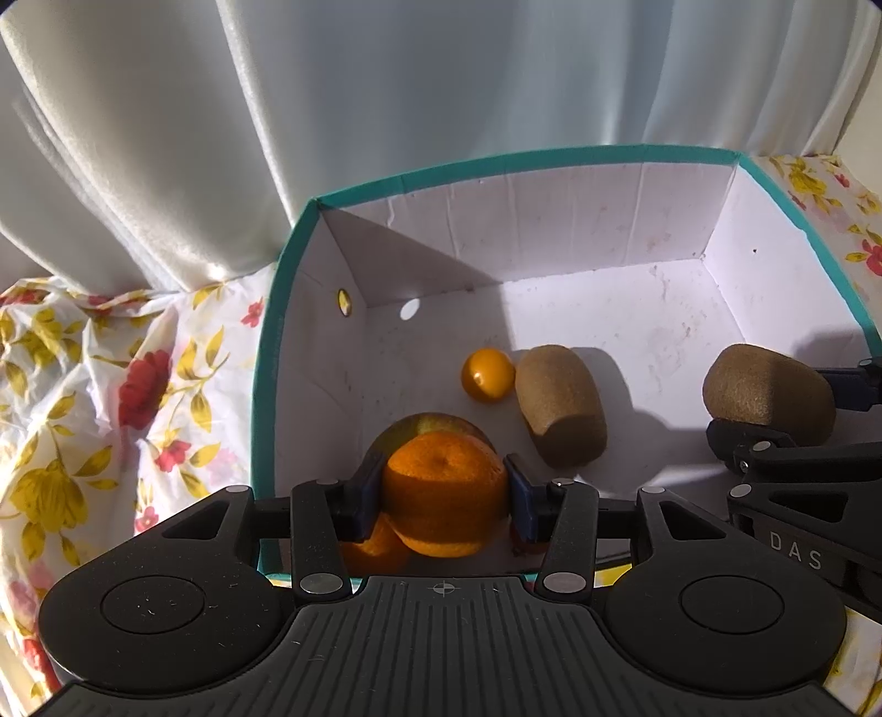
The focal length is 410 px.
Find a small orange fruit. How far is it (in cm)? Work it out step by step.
Position in the image: (488, 372)
Opposite edges: (468, 394), (507, 355)
Span in pixels = sqrt((507 - 468)**2 + (394 - 355)**2) = 55 px
Physical span ~ 3.2 cm
Distance = focal length * physical span / span in pixels = 410 * 3.2 / 55 = 23.9 cm
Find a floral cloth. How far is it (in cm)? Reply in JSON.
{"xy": [127, 396], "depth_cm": 29.2}
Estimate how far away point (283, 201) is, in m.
0.302
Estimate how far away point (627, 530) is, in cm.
8.7
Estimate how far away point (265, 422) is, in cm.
15.4
